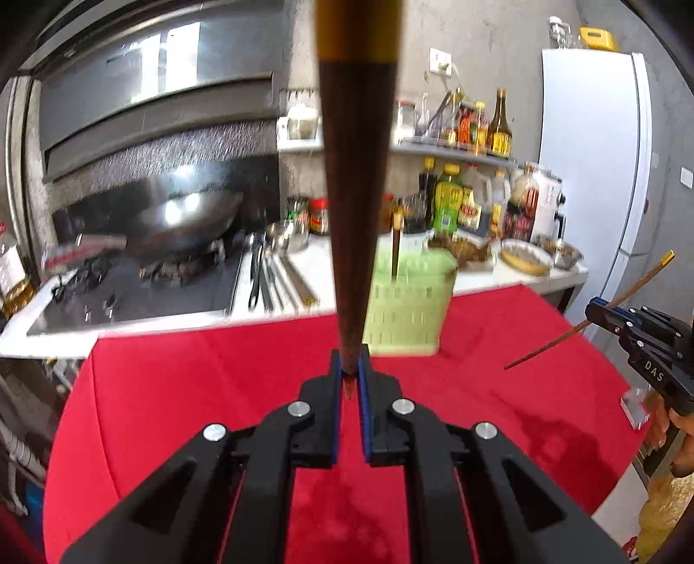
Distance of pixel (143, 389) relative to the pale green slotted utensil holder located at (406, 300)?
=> Straight line: 407 mm.
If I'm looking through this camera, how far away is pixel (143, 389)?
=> Approximately 294 mm.
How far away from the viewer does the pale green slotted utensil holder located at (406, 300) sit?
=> That's 346 mm.
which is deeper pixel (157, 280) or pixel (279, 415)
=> Pixel (157, 280) lies farther out.
